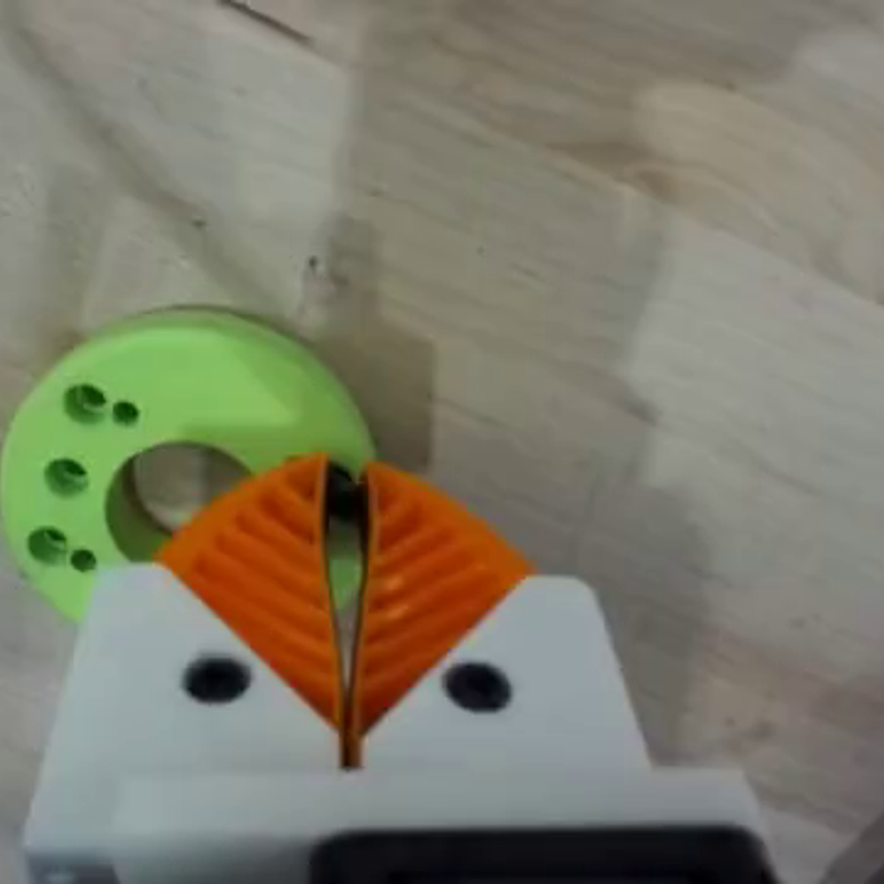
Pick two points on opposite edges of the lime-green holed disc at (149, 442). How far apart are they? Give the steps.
Real size ≈ 8.3 cm
Edges: (0, 523), (314, 354)
Size in the image = sqrt((314 - 0)^2 + (523 - 354)^2) = 357 px
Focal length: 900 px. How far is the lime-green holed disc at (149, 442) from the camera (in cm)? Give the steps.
Depth = focal length * real size / size in the image = 900 * 8.3 / 357 = 20.9 cm
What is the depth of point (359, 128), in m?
0.19
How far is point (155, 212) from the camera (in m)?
0.20
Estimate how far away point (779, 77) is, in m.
0.18
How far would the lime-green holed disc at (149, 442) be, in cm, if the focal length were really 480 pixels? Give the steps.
Depth = focal length * real size / size in the image = 480 * 8.3 / 357 = 11.2 cm
